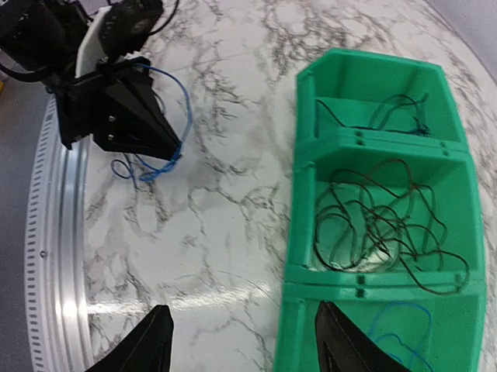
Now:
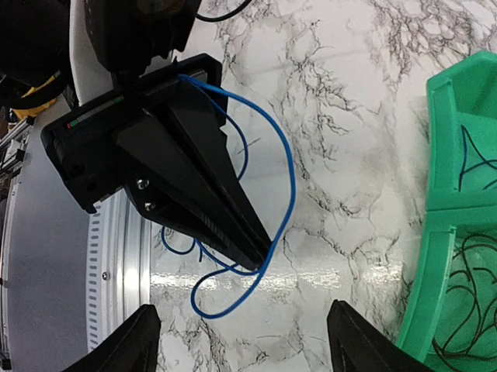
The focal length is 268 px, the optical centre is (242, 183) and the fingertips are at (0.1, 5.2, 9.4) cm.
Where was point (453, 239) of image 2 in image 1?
[313, 172]
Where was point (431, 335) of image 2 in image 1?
[309, 243]
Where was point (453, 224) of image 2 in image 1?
[310, 160]
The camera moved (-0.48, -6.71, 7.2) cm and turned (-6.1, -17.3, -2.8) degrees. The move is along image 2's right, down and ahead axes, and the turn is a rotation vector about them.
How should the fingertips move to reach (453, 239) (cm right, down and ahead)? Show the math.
In image 1: (313, 172)
Lens distortion: too large to triangulate
Depth by eye: about 13.6 cm
Right of the camera: about 13.9 cm
Down from the camera: about 3.6 cm
Offset = (right, down, depth) - fingertips = (13.9, 3.6, 13.6) - (0.1, 5.2, 9.4) = (13.8, -1.6, 4.2) cm
Is that point where the fingertips would close? no
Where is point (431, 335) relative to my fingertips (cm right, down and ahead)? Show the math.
In image 1: (309, 243)
Lens distortion: too large to triangulate
Depth by eye: about 12.4 cm
Right of the camera: about 12.3 cm
Down from the camera: about 9.8 cm
Offset = (right, down, depth) - fingertips = (12.3, 9.8, 12.4) - (0.1, 5.2, 9.4) = (12.2, 4.6, 3.0) cm
Is that point where the fingertips would close? no
